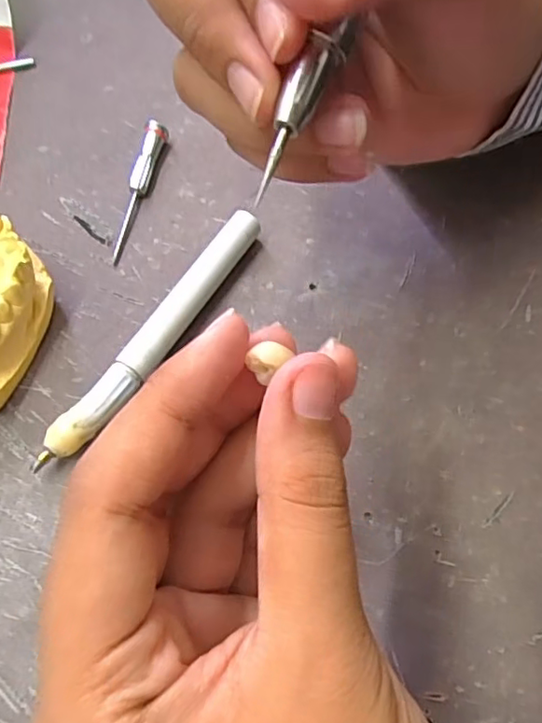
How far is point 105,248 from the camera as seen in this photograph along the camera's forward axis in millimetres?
219

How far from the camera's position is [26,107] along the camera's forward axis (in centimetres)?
24.7

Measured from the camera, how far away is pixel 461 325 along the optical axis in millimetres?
211

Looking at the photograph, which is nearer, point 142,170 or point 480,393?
point 480,393

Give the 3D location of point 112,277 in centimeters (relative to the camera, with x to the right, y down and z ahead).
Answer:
(-5.8, -3.0, 21.5)

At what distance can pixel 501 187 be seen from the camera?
23.5 cm

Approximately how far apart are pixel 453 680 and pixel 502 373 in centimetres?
10.2

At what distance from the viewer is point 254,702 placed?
92mm

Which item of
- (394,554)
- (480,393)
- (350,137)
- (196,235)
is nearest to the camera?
(350,137)

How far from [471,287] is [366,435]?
7.2 centimetres

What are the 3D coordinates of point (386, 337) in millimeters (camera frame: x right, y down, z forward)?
(41, -8, 208)

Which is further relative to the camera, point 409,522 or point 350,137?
point 409,522

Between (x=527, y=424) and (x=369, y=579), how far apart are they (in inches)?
3.02

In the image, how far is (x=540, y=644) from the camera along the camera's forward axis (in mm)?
168

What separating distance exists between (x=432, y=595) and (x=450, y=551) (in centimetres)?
1.5

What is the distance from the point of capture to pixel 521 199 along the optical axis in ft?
0.77

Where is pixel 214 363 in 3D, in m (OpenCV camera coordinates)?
(-0.010, 0.001, 0.107)

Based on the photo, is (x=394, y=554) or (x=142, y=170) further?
(x=142, y=170)

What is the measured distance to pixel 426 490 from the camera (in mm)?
186

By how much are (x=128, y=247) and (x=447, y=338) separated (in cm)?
12.2

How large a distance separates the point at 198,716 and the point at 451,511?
0.12m

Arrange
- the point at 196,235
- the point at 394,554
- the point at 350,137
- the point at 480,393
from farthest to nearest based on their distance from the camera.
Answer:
the point at 196,235 > the point at 480,393 > the point at 394,554 > the point at 350,137

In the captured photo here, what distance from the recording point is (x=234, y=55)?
12.3cm
